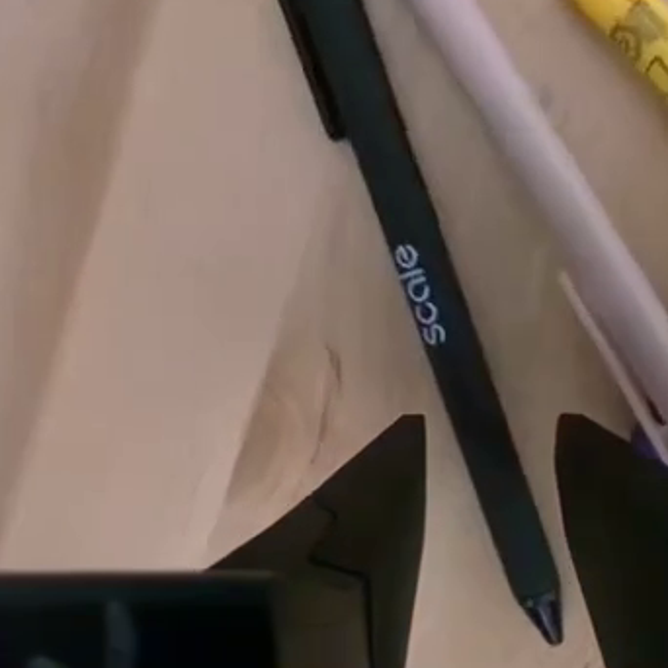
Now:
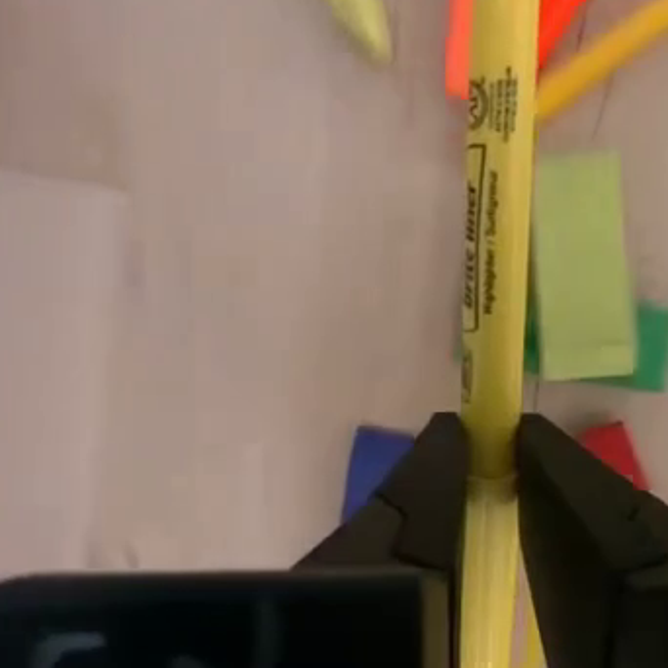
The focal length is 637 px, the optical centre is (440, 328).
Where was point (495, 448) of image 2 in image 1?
moved
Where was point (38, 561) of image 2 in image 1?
[211, 331]
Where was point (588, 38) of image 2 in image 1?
out of view
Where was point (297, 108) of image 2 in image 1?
out of view
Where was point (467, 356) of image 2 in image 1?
moved
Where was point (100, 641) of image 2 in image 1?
on the gripper
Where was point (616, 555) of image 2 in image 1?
on the gripper
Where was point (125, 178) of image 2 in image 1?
out of view
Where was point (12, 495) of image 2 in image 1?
[198, 232]
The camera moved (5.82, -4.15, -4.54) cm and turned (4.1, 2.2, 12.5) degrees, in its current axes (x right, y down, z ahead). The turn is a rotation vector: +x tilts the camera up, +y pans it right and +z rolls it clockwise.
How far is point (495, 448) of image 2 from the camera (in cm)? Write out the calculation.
Same point in image 1: it moved, so can't triangulate
Depth ≈ 9.7 cm
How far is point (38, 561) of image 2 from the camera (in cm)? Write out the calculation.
Same point in image 1: (211, 331)
Lens distortion: small
Corrected for the turn = (211, 331) rotated by (-4.1, -2.2, -12.5) degrees = (193, 430)
Parallax in x = 193 - 38 = 155 px
Pixels from centre = 193 - 440 = -247 px
Depth = (focal length × move right - pixels from centre × move ahead) / parallax = (637 × 5.82 - (-247) × (-4.54)) / 155 = (3707.34 - 1121.38) / 155 = 2585.96 / 155 = 16.7 cm
